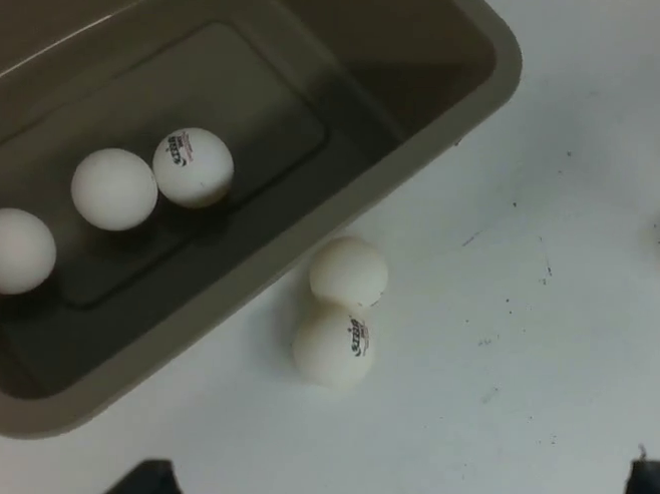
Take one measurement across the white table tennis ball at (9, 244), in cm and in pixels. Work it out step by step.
Physical size ≈ 3.9 cm
Edge pixels: (9, 208), (9, 294)
Size in pixels = 294 - 208 = 86 px
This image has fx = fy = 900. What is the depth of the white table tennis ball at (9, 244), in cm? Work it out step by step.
Distance = focal length · physical size / size in pixels = 900 · 3.9 / 86 = 40.8 cm
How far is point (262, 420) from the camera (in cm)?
44.9
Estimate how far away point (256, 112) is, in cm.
51.1
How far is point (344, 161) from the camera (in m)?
0.51
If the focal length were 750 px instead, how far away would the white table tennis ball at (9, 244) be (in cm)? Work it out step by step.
Distance = focal length · physical size / size in pixels = 750 · 3.9 / 86 = 34.0 cm
